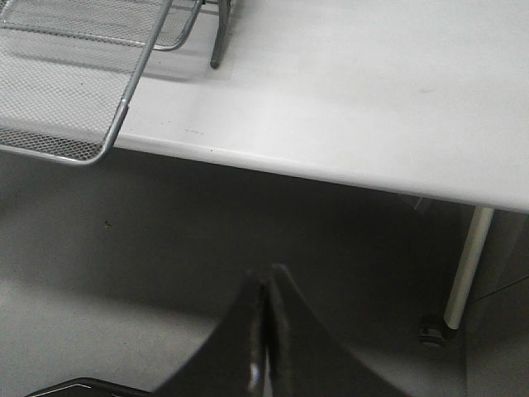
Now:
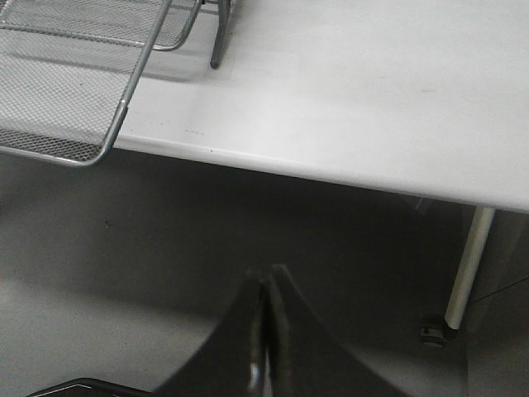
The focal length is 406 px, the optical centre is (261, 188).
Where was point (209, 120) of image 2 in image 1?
[209, 120]
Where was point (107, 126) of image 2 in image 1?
[108, 125]
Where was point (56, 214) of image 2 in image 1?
[56, 214]
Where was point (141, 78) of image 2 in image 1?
[142, 78]
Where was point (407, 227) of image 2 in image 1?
[406, 227]
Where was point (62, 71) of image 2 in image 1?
[62, 71]
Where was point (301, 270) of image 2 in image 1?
[300, 270]
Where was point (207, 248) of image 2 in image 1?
[206, 248]
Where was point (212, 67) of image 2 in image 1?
[213, 67]
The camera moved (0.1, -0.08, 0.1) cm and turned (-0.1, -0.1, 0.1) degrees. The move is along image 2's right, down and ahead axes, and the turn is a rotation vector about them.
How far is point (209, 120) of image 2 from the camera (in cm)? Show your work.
Same point in image 1: (209, 120)
Lens distortion: small
With the camera's turn undone = (209, 120) rotated by (0.1, 0.1, -0.1) degrees = (210, 119)
Shift in x = 210 - 209 = 1 px, too small to triangulate
Estimated depth ≈ 44.3 cm
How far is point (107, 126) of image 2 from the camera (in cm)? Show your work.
Same point in image 1: (108, 125)
Lens distortion: small
With the camera's turn undone = (108, 125) rotated by (0.1, 0.1, -0.1) degrees = (109, 125)
Shift in x = 109 - 107 = 2 px, too small to triangulate
Estimated depth ≈ 43.8 cm
